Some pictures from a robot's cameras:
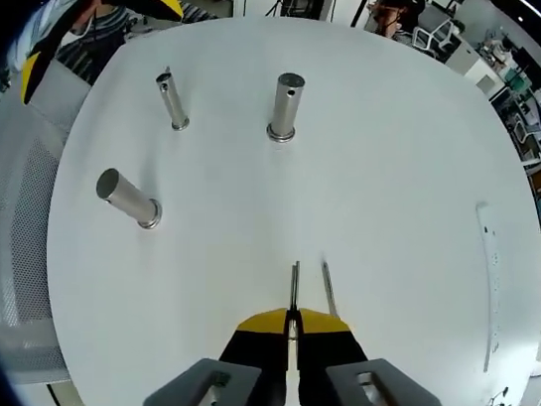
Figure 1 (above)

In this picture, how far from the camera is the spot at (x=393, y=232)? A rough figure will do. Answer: Approximately 172 millimetres.
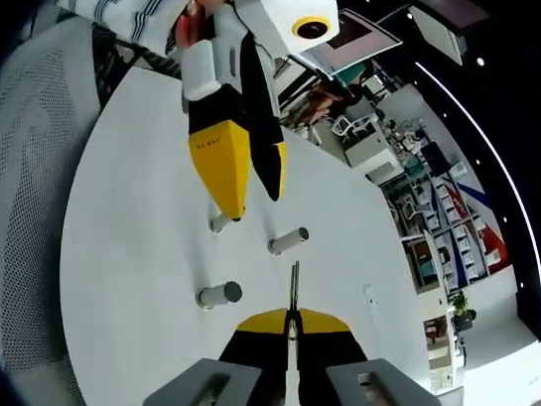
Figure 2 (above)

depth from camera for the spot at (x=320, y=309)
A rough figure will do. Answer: Approximately 319 millimetres.
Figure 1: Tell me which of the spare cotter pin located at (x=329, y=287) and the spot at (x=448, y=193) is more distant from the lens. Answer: The spot at (x=448, y=193).
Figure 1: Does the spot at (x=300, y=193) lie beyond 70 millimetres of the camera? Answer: Yes.
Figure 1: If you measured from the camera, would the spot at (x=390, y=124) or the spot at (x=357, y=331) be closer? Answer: The spot at (x=357, y=331).
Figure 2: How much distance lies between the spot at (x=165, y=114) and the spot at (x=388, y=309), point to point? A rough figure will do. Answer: Approximately 723 millimetres.
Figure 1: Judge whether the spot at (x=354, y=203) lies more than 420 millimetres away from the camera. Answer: No.
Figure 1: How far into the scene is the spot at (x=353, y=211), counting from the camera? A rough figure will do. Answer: Approximately 175 millimetres.
